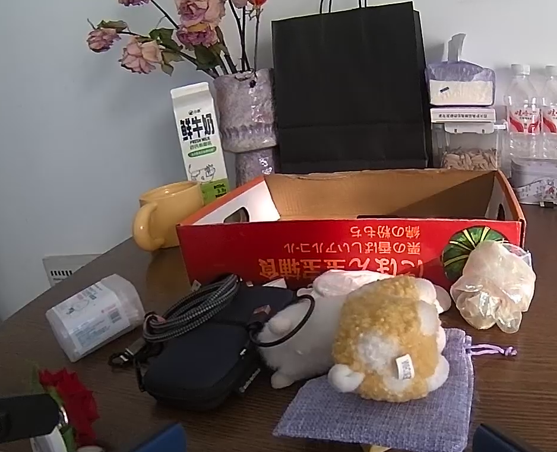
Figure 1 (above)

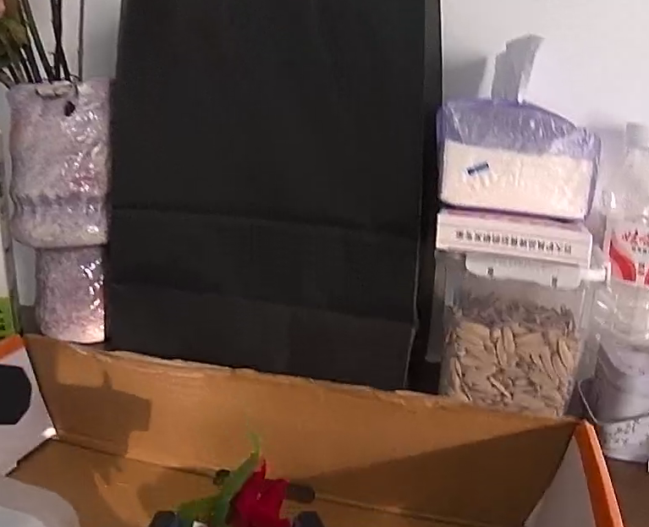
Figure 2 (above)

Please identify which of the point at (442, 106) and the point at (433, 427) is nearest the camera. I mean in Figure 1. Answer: The point at (433, 427).
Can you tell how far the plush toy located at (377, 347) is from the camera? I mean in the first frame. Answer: 0.197 metres.
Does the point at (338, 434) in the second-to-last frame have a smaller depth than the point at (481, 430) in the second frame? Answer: Yep.
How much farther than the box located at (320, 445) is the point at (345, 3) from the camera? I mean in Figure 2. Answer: 0.097 metres.
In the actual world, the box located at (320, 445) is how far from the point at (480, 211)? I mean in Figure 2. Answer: 0.176 metres.
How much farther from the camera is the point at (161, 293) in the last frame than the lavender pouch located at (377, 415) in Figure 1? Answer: 0.300 metres.
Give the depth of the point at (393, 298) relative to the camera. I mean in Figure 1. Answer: 0.215 metres.
